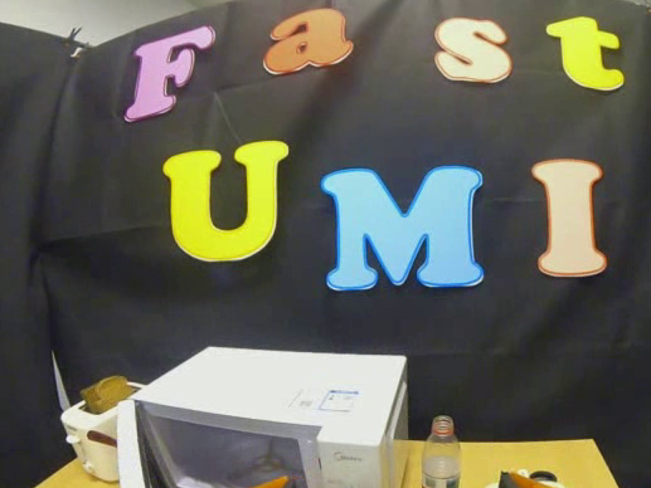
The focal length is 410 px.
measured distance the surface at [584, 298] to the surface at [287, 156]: 78 cm
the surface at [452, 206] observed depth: 86 cm
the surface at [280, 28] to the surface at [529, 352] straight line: 113 cm
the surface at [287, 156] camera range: 95 cm
